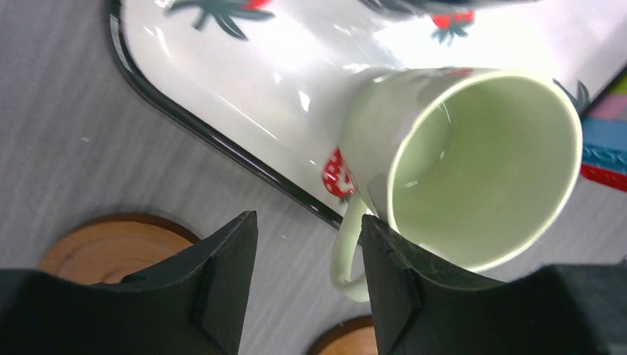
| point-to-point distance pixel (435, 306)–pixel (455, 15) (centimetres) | 19 |
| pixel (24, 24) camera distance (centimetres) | 16 |
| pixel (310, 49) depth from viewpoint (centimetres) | 18 |
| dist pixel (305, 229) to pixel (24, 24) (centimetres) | 19 |
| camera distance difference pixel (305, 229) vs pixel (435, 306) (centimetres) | 17 |
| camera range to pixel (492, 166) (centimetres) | 18 |
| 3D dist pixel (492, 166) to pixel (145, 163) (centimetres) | 20 |
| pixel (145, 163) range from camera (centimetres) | 19 |
